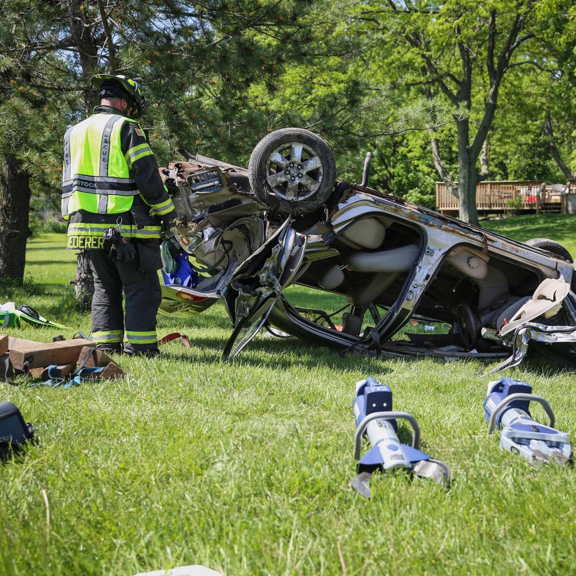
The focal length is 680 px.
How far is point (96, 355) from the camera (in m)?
4.508
